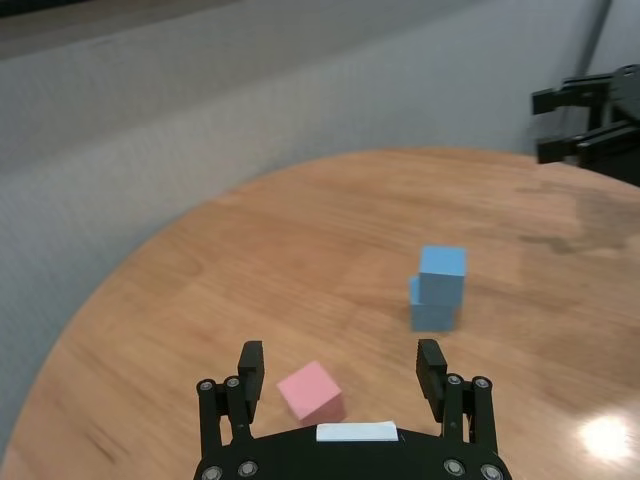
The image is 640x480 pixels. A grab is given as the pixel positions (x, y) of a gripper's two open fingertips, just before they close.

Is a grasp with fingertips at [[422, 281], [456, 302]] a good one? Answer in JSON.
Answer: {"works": false, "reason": "too_narrow"}

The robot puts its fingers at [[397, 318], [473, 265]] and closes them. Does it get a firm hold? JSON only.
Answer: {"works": true}

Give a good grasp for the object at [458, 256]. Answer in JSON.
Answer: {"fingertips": [[402, 294], [475, 289]]}

